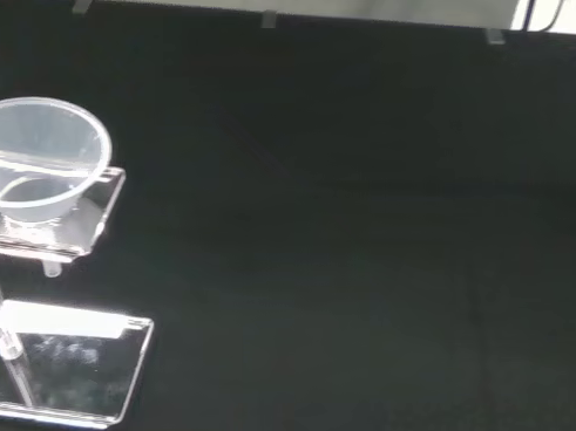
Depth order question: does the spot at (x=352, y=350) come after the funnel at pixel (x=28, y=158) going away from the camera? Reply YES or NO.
YES.
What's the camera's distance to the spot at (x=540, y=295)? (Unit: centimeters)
~63.0 cm.
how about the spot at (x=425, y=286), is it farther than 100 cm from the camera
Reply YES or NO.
NO.
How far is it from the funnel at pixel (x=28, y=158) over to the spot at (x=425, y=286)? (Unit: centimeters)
~35.0 cm.
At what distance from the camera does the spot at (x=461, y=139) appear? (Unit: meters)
~0.785 m.
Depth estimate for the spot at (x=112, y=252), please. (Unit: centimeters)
~64.2 cm.
